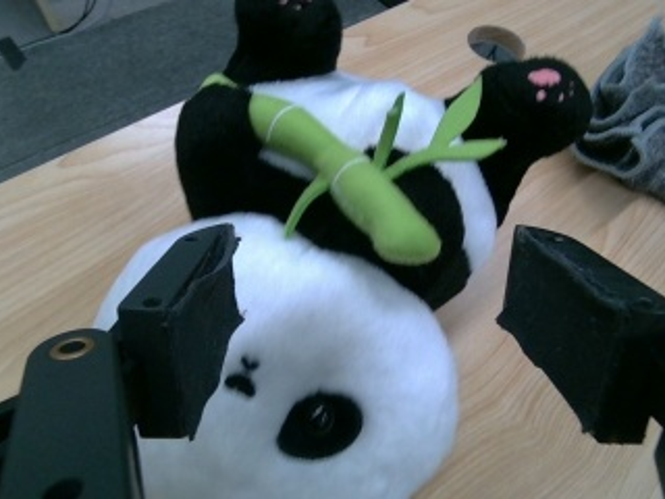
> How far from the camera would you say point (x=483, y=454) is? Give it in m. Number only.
0.221
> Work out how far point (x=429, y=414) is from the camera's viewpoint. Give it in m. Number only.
0.155
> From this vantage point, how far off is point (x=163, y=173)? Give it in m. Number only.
0.288
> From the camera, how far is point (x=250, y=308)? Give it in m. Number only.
0.144
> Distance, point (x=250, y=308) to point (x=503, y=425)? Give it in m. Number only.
0.158
